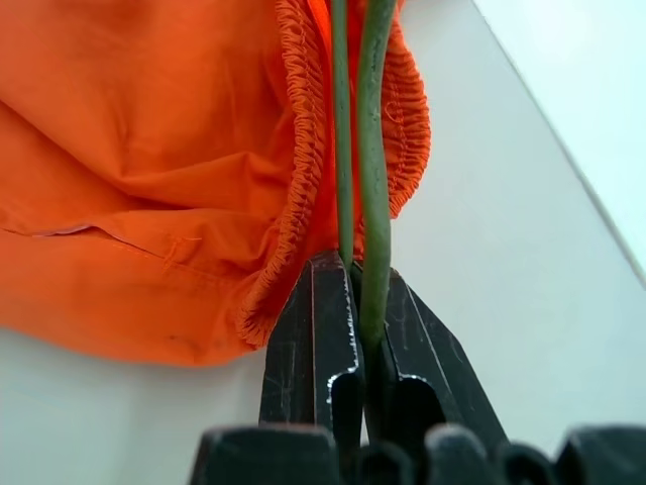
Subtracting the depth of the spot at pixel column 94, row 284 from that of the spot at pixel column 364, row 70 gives -46 millimetres.
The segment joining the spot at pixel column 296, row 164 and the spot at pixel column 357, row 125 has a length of 26 millimetres.
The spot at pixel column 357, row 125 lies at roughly 65 millimetres from the camera.
